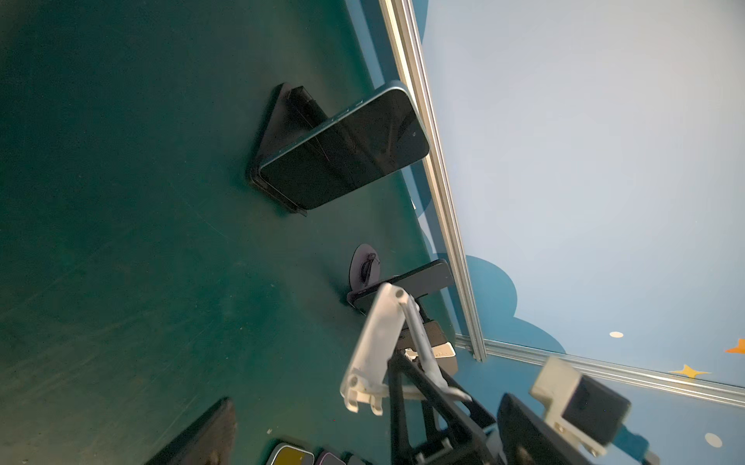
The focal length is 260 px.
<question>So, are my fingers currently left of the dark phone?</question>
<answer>no</answer>
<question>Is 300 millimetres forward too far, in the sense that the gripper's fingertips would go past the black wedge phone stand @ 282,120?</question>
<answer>yes</answer>
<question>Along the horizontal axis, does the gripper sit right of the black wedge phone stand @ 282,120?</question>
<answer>yes</answer>
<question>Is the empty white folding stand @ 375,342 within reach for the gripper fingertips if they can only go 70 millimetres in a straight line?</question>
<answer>no</answer>
